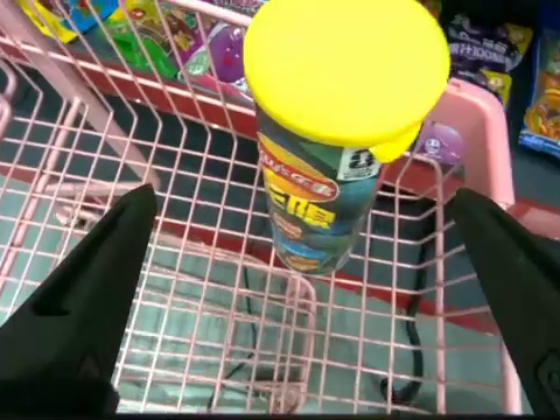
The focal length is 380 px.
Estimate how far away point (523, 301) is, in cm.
9.0
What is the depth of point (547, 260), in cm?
9.1
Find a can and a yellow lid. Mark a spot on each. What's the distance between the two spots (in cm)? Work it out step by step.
Can: at (344, 104), depth ≈ 12.0 cm
Yellow lid: at (347, 58), depth ≈ 12.5 cm
Difference across the image ≈ 1.7 cm
Depth difference = 12.5 - 12.0 = 0.5 cm
Straight-line distance = sqrt(difference across the image^2 + depth difference^2) = sqrt(1.7^2 + 0.5^2) = 1.8 cm
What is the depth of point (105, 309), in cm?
9.1
